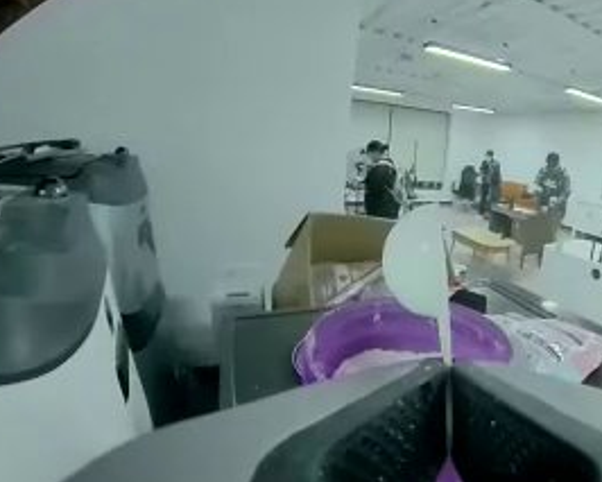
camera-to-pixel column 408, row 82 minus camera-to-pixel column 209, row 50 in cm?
337 cm more distance.

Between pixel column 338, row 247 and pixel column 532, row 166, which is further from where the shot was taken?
Probably pixel column 532, row 166.

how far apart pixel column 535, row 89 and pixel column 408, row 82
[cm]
Close to 201 cm.

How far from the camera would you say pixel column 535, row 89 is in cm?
It's roughly 396 cm from the lens.

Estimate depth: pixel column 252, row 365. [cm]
Somewhere near 53 cm.

